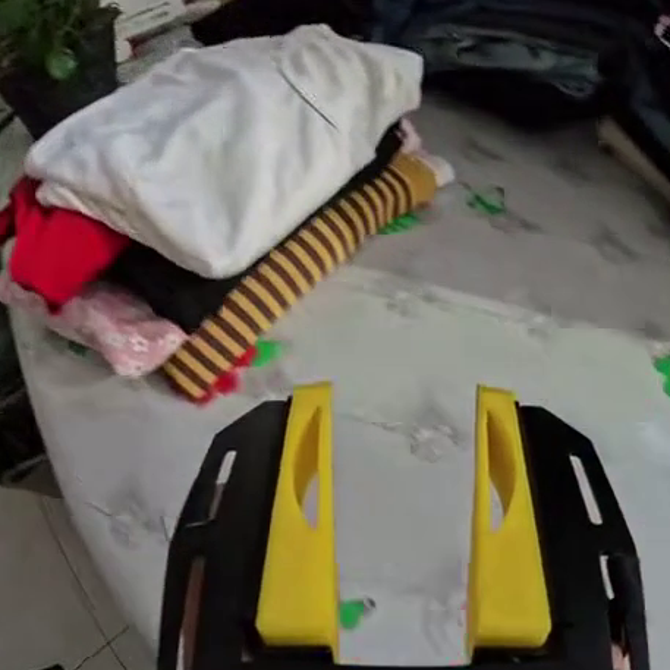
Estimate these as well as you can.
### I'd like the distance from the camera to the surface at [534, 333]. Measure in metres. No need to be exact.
0.29 m

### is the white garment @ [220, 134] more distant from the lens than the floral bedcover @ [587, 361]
No

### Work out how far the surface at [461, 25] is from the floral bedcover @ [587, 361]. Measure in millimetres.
379 mm

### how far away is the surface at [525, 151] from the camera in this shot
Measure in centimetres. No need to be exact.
41 cm

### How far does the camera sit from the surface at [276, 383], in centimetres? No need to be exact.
29 cm

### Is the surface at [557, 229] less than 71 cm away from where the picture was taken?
Yes

